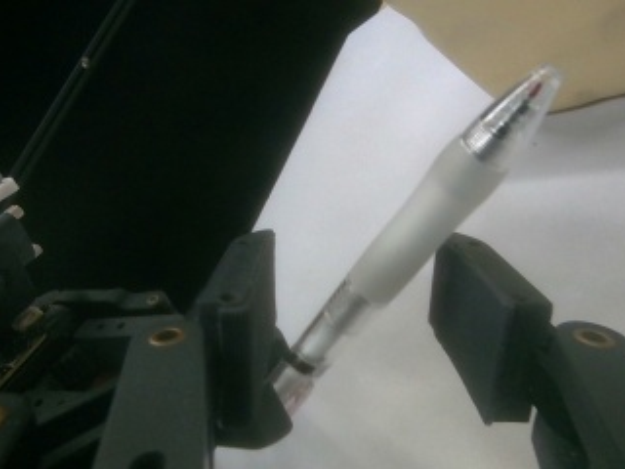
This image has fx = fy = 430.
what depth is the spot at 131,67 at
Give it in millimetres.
Around 1136 millimetres
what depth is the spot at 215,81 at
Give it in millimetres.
Around 1217 millimetres
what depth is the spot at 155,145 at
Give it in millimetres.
Around 1161 millimetres
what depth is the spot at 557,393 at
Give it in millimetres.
Around 63 millimetres
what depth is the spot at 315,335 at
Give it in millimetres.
Around 109 millimetres
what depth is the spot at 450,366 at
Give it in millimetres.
Around 181 millimetres
